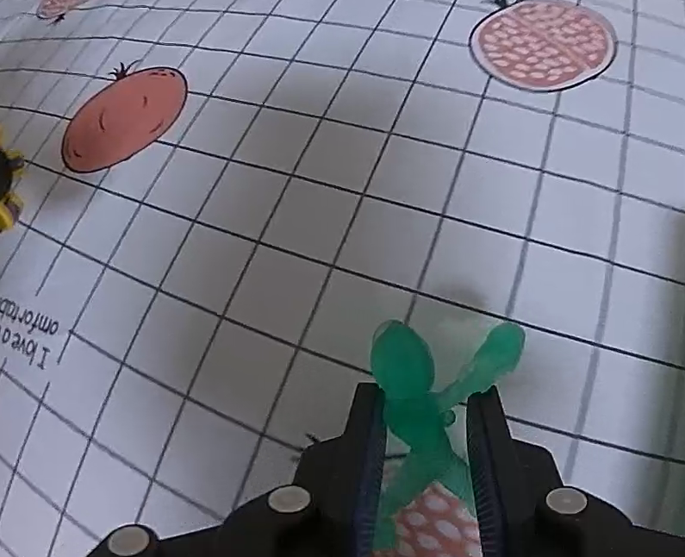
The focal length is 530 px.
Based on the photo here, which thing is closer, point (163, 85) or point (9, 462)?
point (9, 462)

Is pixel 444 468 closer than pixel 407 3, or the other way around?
pixel 444 468

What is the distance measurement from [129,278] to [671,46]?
236mm

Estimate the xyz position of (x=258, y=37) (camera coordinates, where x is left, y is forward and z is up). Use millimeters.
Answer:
(41, 220, 107)

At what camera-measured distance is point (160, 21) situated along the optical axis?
24.4 centimetres

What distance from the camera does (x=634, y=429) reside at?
124 mm

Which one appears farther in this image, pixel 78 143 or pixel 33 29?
pixel 33 29

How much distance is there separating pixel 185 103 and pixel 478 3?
135mm

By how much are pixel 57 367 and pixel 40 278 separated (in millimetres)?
40

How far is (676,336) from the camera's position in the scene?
0.432ft

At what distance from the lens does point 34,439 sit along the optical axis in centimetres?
15.5

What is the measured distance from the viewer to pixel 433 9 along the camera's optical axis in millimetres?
210

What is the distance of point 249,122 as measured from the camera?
0.197 meters

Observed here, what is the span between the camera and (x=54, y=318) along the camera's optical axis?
0.174 m

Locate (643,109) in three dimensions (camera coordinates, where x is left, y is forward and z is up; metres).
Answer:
(-0.111, 0.168, 0.064)

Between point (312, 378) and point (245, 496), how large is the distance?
0.039 m

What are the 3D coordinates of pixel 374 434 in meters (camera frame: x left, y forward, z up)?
(-0.006, 0.097, -0.029)

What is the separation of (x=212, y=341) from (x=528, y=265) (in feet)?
0.322

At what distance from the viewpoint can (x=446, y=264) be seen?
0.511ft

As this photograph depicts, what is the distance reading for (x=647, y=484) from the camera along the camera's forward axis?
0.382 ft

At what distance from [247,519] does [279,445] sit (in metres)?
0.069

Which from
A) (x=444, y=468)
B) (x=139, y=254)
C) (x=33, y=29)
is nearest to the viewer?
(x=444, y=468)

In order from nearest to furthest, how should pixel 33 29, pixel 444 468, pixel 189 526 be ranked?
1. pixel 444 468
2. pixel 189 526
3. pixel 33 29
